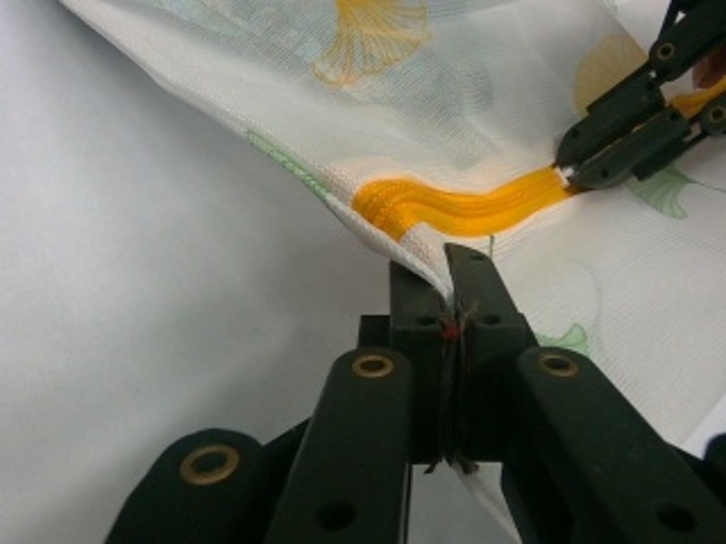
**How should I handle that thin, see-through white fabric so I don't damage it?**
Hold it gently by its thicker edge and avoid snagging or yanking the sheer part.

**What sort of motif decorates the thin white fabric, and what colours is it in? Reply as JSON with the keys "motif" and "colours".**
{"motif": "fan-shaped leaves", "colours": ["yellow-orange", "green"]}

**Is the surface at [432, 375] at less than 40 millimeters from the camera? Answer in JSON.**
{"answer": false}

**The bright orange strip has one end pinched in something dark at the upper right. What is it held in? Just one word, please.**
Gripper

